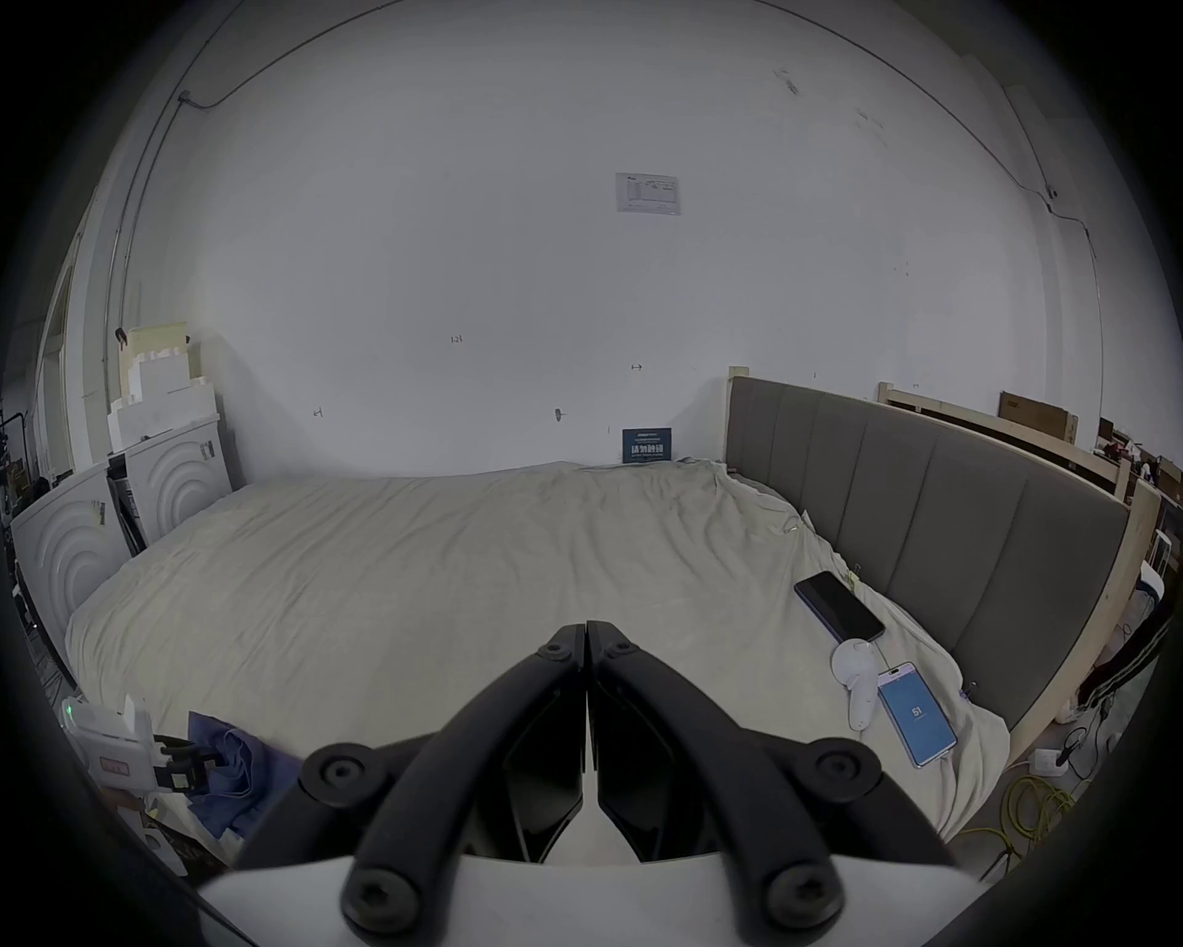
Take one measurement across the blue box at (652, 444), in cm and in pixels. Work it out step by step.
Actual size ≈ 17.9 cm
Endpoints: (622, 446), (671, 444)
Size in pixels = √((671 − 622)² + (446 − 444)²) = 49 px
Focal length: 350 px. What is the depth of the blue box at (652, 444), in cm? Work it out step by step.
Distance from the camera = focal length × actual size / size in pixels = 350 × 17.9 / 49 = 127.9 cm
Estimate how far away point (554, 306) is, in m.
1.072
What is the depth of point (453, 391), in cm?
113.8
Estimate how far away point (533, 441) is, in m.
1.213
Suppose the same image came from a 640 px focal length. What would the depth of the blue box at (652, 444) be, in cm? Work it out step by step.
Distance from the camera = focal length × actual size / size in pixels = 640 × 17.9 / 49 = 233.8 cm
